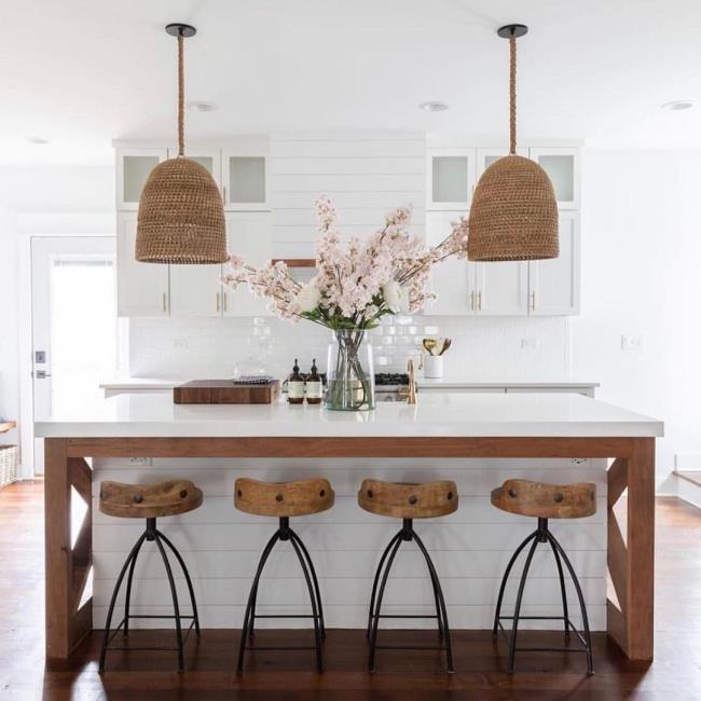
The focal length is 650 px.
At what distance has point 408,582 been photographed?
286 cm

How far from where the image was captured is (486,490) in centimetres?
286

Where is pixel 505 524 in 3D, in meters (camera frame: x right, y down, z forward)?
(0.68, 0.76, 2.85)

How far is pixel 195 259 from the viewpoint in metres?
2.53

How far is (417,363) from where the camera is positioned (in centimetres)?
515

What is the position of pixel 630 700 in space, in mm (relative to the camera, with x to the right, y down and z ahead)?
(998, 1248, 2324)

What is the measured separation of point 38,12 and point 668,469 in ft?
17.3

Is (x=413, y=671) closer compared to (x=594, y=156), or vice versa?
(x=413, y=671)

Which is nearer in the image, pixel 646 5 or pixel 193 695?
pixel 193 695

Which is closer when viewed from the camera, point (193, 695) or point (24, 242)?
point (193, 695)

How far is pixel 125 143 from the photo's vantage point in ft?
16.1

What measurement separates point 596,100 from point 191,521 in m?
3.47

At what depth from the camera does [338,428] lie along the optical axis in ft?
8.16

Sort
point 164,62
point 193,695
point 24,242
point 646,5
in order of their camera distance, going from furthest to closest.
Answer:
1. point 24,242
2. point 164,62
3. point 646,5
4. point 193,695

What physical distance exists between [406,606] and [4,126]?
13.7 ft

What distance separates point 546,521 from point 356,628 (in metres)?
0.97

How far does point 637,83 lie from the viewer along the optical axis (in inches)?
150

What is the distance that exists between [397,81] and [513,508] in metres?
2.56

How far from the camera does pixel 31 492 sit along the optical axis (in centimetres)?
524

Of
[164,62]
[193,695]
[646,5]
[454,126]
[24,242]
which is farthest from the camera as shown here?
[24,242]

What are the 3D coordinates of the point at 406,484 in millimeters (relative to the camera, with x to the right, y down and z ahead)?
(221, 534, 2590)

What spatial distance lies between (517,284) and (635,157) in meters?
1.54

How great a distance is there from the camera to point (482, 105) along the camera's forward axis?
13.8ft
